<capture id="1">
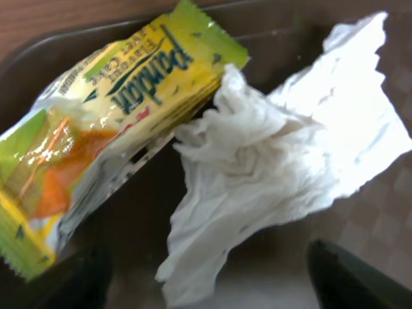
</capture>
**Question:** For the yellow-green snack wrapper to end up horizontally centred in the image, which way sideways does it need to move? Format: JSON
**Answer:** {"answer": "right"}

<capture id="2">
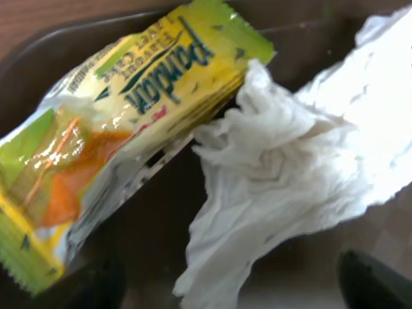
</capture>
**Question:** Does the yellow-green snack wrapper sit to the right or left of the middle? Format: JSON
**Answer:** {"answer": "left"}

